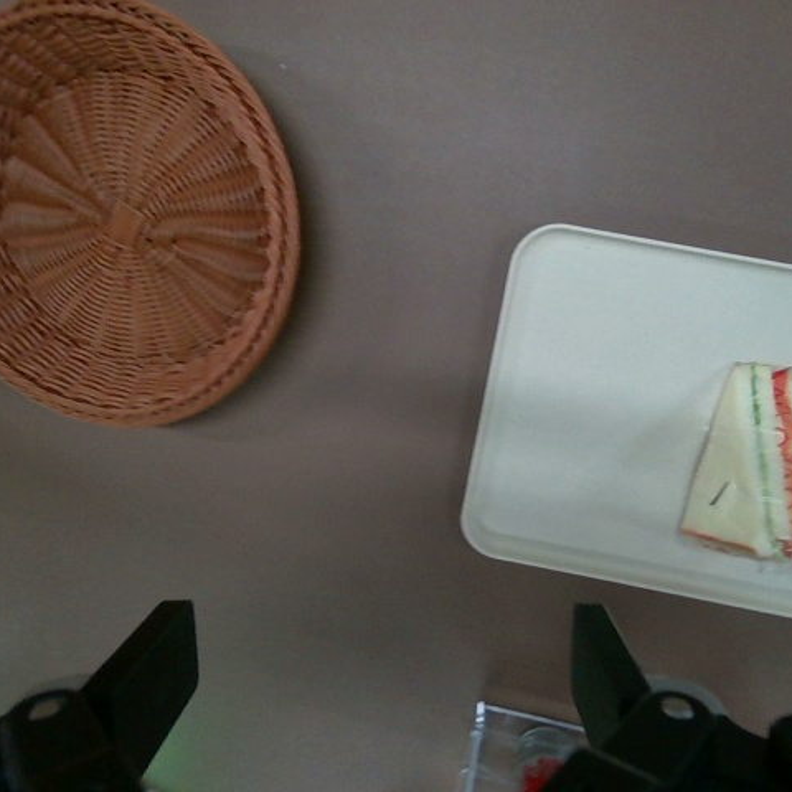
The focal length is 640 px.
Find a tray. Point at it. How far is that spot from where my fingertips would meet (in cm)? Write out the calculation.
Where the fingertips would meet: at (389, 609), depth ≈ 16.3 cm
Tray: at (624, 330), depth ≈ 47.6 cm
Forward = object depth − fingertip depth = 47.6 − 16.3 = 31.3 cm
Right of the fingertips ≈ 15.2 cm
Down from the fingertips ≈ -10.7 cm
Total distance = √(forward² + right² + down²) = √(31.3² + 15.2² + (-10.7)²) = 36.4 cm
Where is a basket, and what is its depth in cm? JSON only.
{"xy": [108, 218], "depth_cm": 48.3}
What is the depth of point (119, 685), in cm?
11.2
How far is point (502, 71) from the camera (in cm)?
44.4
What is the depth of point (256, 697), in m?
0.59
